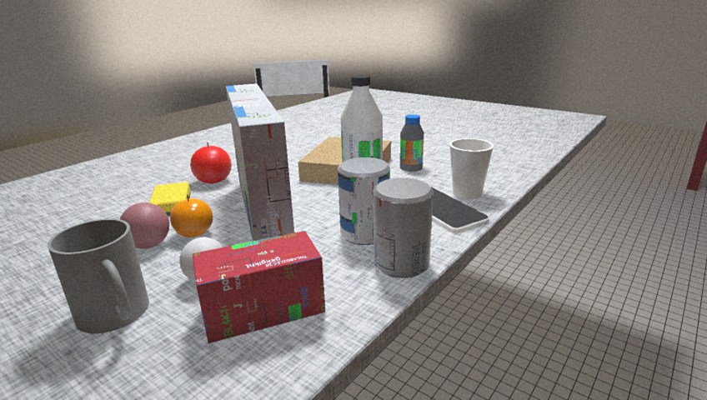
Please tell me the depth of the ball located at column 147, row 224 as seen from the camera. It's about 61.6 cm away.
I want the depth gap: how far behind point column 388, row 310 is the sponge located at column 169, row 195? Around 25.8 cm, I think.
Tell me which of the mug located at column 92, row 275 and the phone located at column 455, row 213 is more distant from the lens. It would be the phone.
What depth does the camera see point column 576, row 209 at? I'd estimate 263.5 cm.
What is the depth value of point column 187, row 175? Looks like 92.1 cm.
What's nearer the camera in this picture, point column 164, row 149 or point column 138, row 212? Point column 138, row 212 sits closer.
